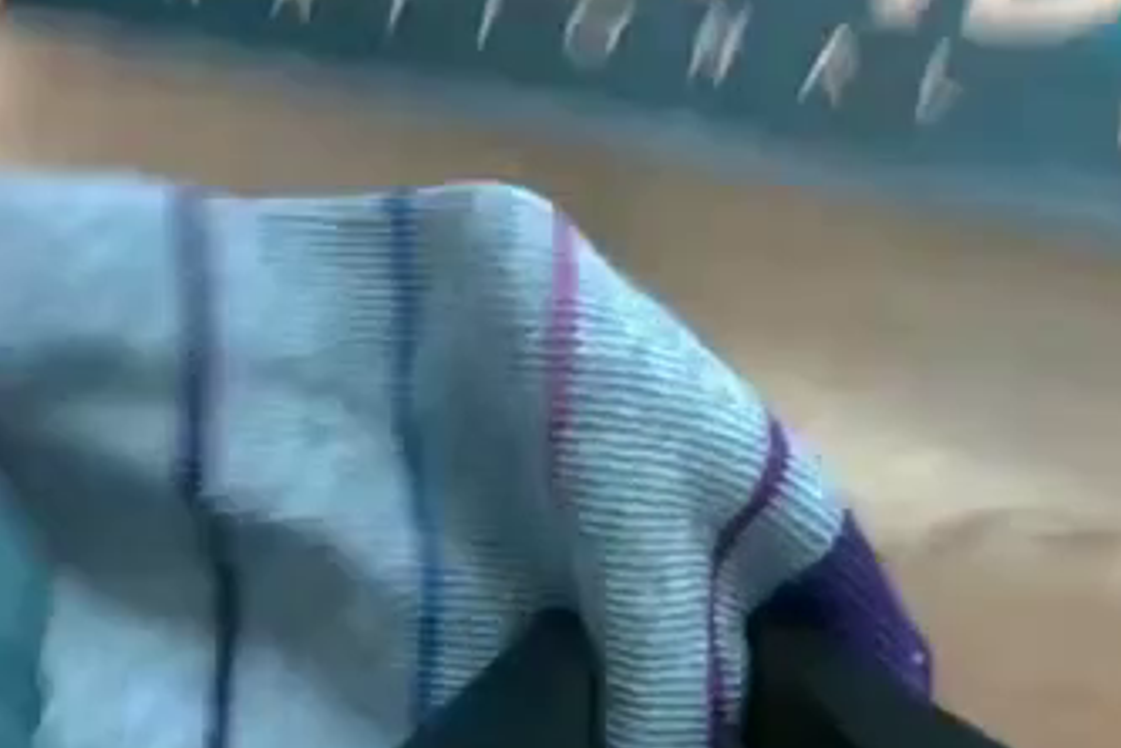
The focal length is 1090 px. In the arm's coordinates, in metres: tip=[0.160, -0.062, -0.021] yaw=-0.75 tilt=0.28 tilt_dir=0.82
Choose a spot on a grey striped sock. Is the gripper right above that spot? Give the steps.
Grey striped sock: pixel (402, 503)
Where the gripper would land: (676, 656)
Gap right in the picture ≈ -0.026 m
Gap up in the picture ≈ 0.016 m
Picture right, in the arm's axes = (cos(yaw), sin(yaw)) = (cos(-0.75), sin(-0.75)) = (0.732, -0.682)
Picture up, in the arm's axes = (-sin(yaw), cos(yaw)) = (0.682, 0.732)
Move = gap right · picture right + gap up · picture up = -0.026 · (0.732, -0.682) + 0.016 · (0.682, 0.732) = (-0.008, 0.029) m
Target = tip + move = (0.160, -0.062) + (-0.008, 0.029) = (0.152, -0.033) m
Length of the move = √((-0.008)² + 0.029²) = 0.030 m
Lined up (within 0.02 m)? 0.030 ≥ 0.02, so no
